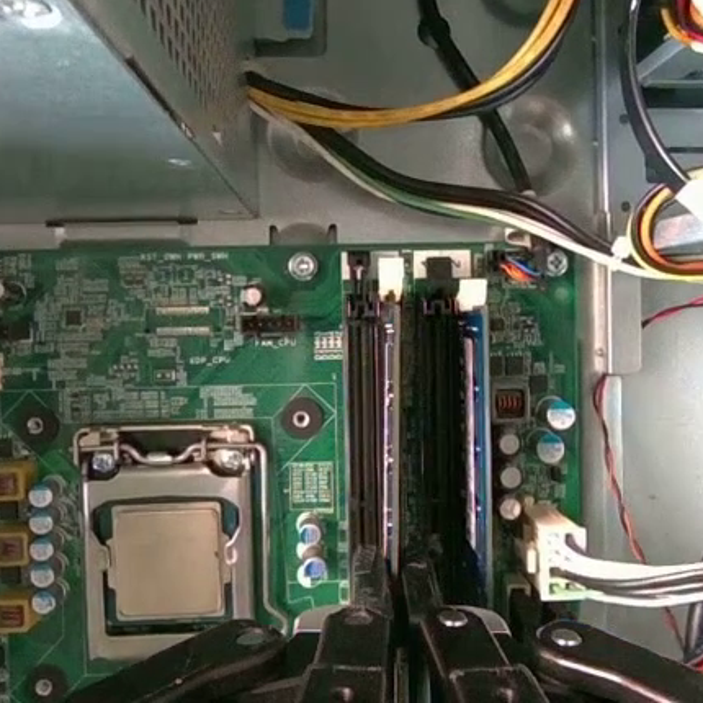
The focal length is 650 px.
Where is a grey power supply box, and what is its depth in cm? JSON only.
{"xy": [10, 66], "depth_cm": 6.9}
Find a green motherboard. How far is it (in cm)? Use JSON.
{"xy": [77, 327], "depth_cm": 18.2}
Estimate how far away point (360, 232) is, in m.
0.194
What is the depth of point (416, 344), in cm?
17.4
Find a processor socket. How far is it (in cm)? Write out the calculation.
Position in the image: (165, 551)
Edge pixels: (168, 504), (168, 620)
Apparent span = 620 - 504 = 116 px
Real span ≈ 3.3 cm
Distance = focal length * real span / apparent span = 650 * 3.3 / 116 = 18.5 cm
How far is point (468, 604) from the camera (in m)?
0.164
